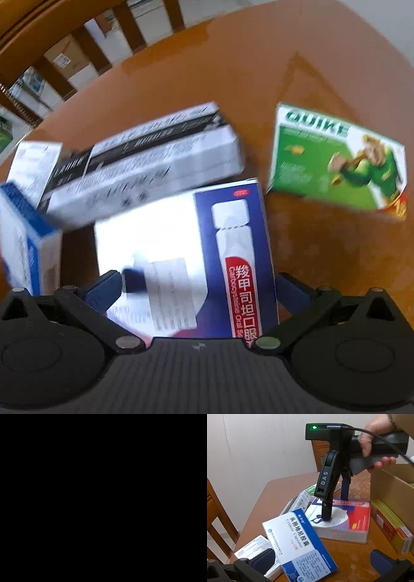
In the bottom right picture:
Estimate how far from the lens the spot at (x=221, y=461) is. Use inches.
Roughly 45.9 inches.
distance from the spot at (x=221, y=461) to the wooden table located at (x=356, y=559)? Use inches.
Roughly 55.1 inches.
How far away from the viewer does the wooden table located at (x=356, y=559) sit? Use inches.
Roughly 8.7 inches.
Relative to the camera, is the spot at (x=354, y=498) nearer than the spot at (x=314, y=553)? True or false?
False.
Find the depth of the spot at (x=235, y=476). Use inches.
Roughly 48.7 inches.
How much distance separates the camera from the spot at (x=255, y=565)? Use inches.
Roughly 3.9 inches.
